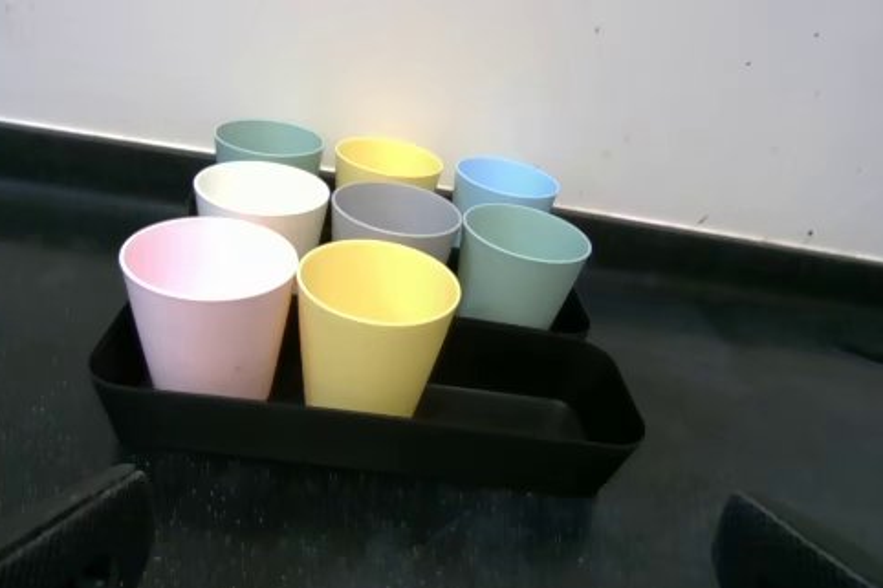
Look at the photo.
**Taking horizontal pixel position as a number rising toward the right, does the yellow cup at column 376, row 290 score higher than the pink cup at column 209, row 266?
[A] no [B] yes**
B

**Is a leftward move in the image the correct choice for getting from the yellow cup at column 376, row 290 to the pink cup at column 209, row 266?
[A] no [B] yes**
B

